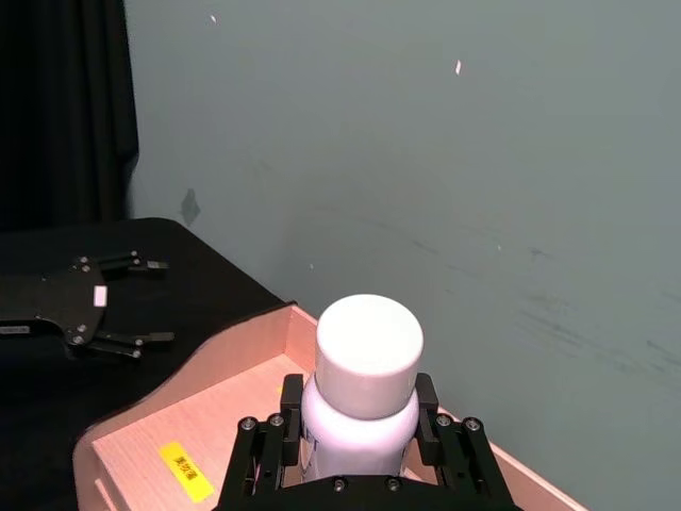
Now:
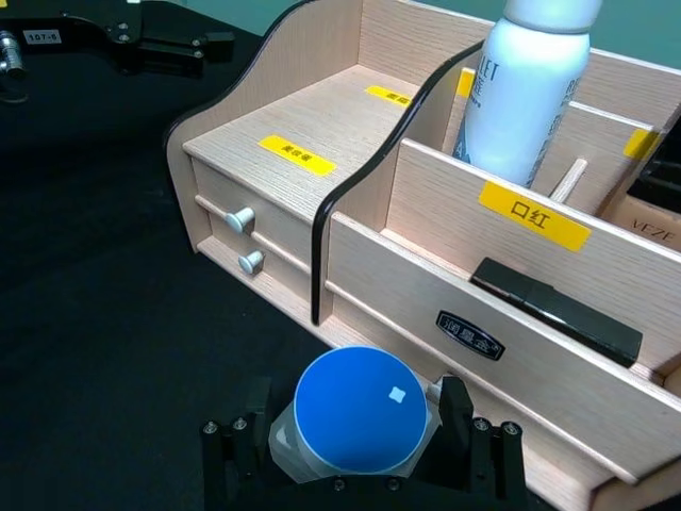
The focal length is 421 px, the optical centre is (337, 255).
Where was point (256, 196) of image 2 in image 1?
out of view
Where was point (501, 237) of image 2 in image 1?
out of view
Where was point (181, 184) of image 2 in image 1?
[82, 473]
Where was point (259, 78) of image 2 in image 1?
[180, 381]
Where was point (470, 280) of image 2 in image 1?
out of view
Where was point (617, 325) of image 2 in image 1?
out of view
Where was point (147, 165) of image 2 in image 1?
[84, 406]
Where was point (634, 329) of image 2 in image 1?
out of view
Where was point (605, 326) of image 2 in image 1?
out of view
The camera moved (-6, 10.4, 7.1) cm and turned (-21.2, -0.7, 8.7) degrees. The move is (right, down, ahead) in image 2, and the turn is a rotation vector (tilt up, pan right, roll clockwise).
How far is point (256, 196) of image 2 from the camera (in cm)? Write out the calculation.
Match in image 1: out of view, so can't triangulate
Estimated depth ~ 22.4 cm
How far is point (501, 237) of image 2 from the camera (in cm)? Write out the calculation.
Match in image 1: out of view, so can't triangulate
Estimated depth ~ 20.7 cm
